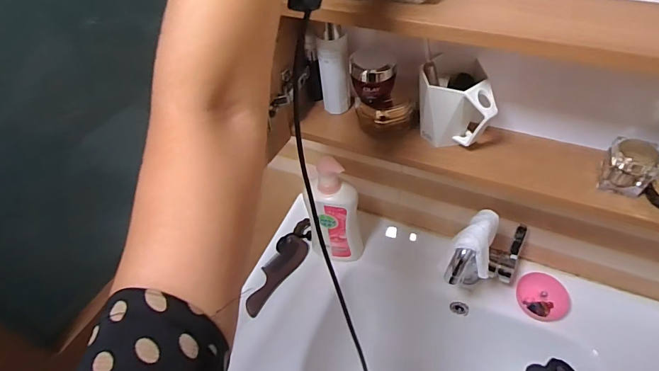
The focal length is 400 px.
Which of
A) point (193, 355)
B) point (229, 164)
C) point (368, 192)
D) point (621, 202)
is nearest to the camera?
point (193, 355)

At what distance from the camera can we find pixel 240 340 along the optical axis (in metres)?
0.751

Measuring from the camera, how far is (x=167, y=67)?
0.236 m

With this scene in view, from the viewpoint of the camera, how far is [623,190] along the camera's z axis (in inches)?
19.55

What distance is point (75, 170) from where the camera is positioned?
0.578 metres

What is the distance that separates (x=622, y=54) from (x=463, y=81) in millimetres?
200

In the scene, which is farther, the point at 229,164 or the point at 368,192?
the point at 368,192

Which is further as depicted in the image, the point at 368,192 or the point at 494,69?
the point at 368,192

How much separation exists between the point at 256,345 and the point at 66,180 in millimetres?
432

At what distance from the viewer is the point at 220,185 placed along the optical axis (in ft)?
0.756

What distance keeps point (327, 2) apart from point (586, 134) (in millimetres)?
387

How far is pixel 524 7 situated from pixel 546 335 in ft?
1.974

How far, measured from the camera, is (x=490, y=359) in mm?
785

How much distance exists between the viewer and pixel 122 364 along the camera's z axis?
0.193 m

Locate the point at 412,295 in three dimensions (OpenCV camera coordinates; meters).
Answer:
(0.172, 0.228, 0.829)

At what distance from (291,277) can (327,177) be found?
10.76 inches

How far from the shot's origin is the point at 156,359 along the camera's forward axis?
0.647 feet

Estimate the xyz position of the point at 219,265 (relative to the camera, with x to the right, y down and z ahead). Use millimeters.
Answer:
(-61, 44, 222)

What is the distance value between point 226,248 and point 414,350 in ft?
2.352

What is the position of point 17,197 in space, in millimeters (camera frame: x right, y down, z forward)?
(-382, 14, 490)

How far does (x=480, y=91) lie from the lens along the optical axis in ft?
1.590

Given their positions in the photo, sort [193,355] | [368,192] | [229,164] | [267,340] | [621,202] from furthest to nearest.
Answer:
1. [368,192]
2. [267,340]
3. [621,202]
4. [229,164]
5. [193,355]

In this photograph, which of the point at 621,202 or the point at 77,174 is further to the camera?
the point at 77,174
